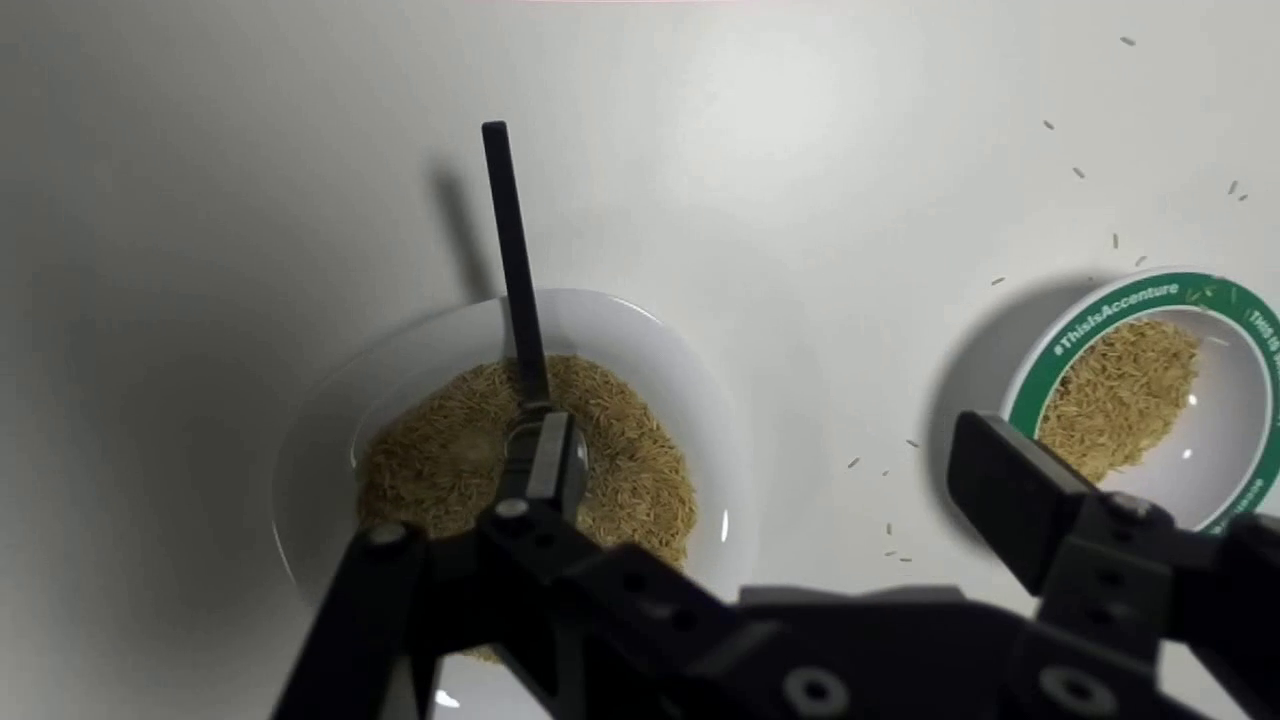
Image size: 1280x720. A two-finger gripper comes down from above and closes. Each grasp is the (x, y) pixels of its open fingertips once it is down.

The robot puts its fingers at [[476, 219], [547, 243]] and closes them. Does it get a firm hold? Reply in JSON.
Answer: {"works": true}

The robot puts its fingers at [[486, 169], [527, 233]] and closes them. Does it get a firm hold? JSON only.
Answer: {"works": false, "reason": "too_narrow"}

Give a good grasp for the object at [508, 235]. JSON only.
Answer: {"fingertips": [[470, 206], [543, 197]]}

